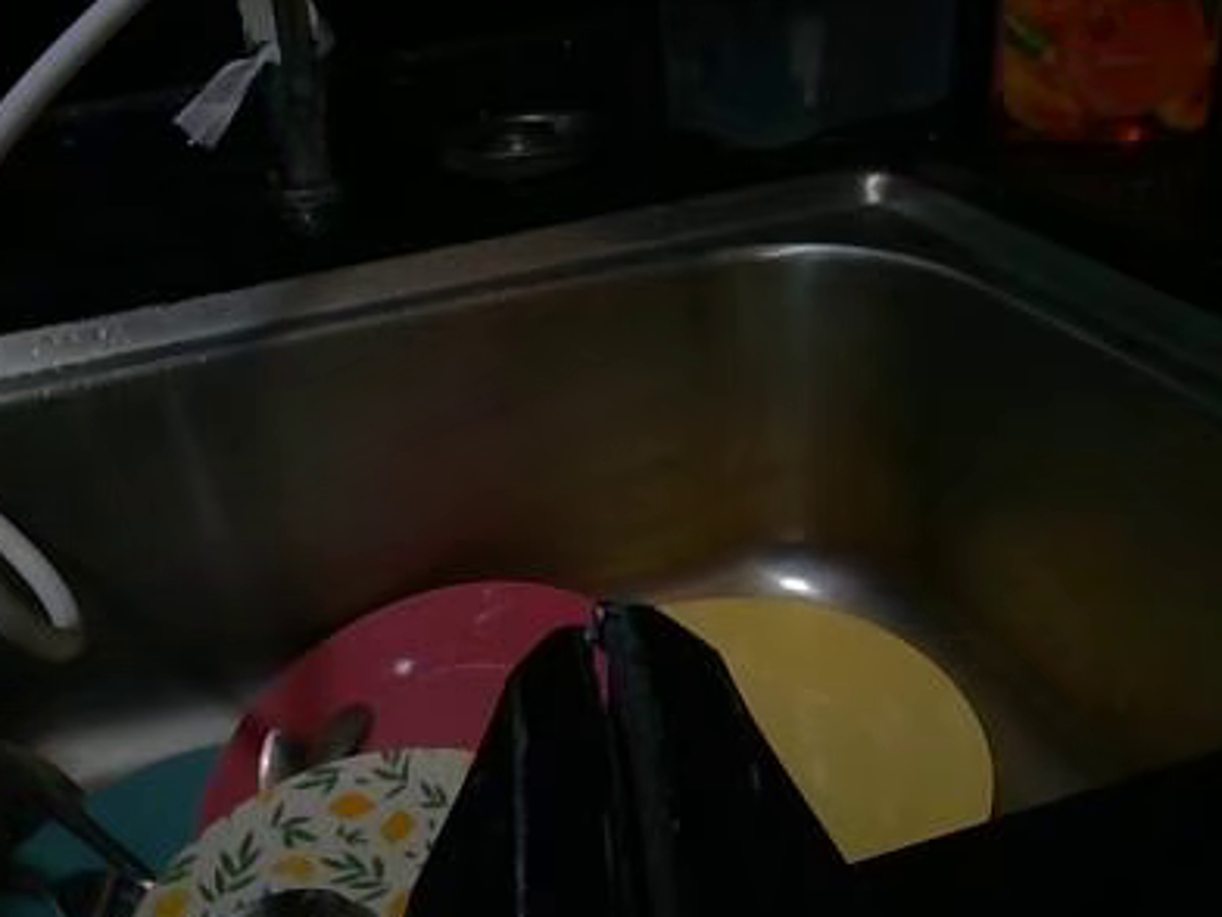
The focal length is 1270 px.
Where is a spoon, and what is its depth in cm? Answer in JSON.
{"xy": [288, 756], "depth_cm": 57.1}
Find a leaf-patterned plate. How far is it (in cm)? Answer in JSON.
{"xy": [350, 824], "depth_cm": 51.6}
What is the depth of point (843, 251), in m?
0.57
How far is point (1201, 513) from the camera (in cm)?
42.0
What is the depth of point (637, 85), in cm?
64.4
